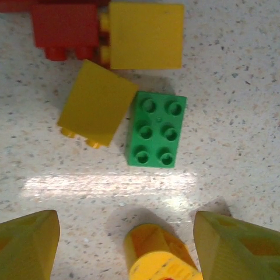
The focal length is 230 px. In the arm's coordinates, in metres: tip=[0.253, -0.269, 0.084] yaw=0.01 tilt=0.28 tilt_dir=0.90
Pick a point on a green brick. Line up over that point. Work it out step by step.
Green brick: pixel (157, 129)
Going straight down, the gripper lands at: (108, 161)
Offset right in the image ≈ 0.029 m
Offset up in the image ≈ 0.027 m
Image right, in the arm's axes = (cos(yaw), sin(yaw)) = (cos(0.01), sin(0.01)) = (1.000, 0.010)
Image up, in the arm's axes = (-sin(yaw), cos(yaw)) = (-0.010, 1.000)
Move = offset right * image right + offset up * image up = 0.029 * (1.000, 0.010) + 0.027 * (-0.010, 1.000) = (0.029, 0.027) m
New position = tip + move = (0.253, -0.269) + (0.029, 0.027) = (0.282, -0.242) m
Distance to move = sqrt(0.029^2 + 0.027^2) = 0.040 m
Lined up already (within 0.02 m)? 0.040 >= 0.02, so no
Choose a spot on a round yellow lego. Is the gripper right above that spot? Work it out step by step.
Round yellow lego: pixel (160, 259)
Going straight down, the gripper lands at: (108, 161)
Offset right in the image ≈ 0.032 m
Offset up in the image ≈ -0.061 m
Image right, in the arm's axes = (cos(yaw), sin(yaw)) = (cos(0.01), sin(0.01)) = (1.000, 0.010)
Image up, in the arm's axes = (-sin(yaw), cos(yaw)) = (-0.010, 1.000)
Move = offset right * image right + offset up * image up = 0.032 * (1.000, 0.010) + (-0.061) * (-0.010, 1.000) = (0.033, -0.061) m
New position = tip + move = (0.253, -0.269) + (0.033, -0.061) = (0.286, -0.330) m
Distance to move = sqrt(0.033^2 + (-0.061)^2) = 0.069 m
Lined up (within 0.02 m)? 0.069 >= 0.02, so no
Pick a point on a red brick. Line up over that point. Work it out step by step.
Red brick: pixel (65, 26)
Going straight down, the gripper lands at: (108, 161)
Offset right in the image ≈ -0.022 m
Offset up in the image ≈ 0.083 m
Image right, in the arm's axes = (cos(yaw), sin(yaw)) = (cos(0.01), sin(0.01)) = (1.000, 0.010)
Image up, in the arm's axes = (-sin(yaw), cos(yaw)) = (-0.010, 1.000)
Move = offset right * image right + offset up * image up = -0.022 * (1.000, 0.010) + 0.083 * (-0.010, 1.000) = (-0.023, 0.083) m
New position = tip + move = (0.253, -0.269) + (-0.023, 0.083) = (0.230, -0.186) m
Distance to move = sqrt((-0.023)^2 + 0.083^2) = 0.086 m
Lined up already (within 0.02 m)? 0.086 >= 0.02, so no
